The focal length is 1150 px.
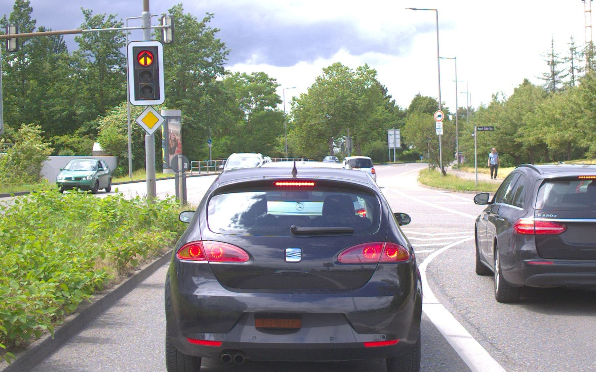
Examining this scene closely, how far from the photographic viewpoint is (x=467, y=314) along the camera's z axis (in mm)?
11409

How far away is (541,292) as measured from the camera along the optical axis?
1156 cm

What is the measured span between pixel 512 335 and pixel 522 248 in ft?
3.40

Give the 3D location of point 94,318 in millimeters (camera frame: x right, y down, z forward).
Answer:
(-1825, 1185, 10336)

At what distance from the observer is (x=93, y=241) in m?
13.5

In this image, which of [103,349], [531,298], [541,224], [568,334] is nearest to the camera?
[103,349]

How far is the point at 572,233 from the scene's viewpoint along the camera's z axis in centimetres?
1095

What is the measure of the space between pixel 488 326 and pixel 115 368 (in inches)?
148

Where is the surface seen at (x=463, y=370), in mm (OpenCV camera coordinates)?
(1205, 1333, 8369)

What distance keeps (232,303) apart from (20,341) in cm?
167

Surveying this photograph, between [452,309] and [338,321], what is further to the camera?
[452,309]

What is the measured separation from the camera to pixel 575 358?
29.4 feet

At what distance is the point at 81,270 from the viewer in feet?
34.9

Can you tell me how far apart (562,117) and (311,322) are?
68.3m

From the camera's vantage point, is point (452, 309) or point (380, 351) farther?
point (452, 309)

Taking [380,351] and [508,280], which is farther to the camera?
[508,280]

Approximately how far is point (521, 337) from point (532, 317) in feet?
3.96

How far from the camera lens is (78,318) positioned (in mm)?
9911

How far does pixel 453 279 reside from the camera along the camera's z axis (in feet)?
48.2

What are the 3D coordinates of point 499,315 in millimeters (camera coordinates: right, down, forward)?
(2002, 1277, 11428)

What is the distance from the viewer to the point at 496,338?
10186 millimetres

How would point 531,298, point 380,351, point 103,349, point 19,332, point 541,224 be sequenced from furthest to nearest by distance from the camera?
point 531,298 → point 541,224 → point 103,349 → point 19,332 → point 380,351

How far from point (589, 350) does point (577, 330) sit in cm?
95
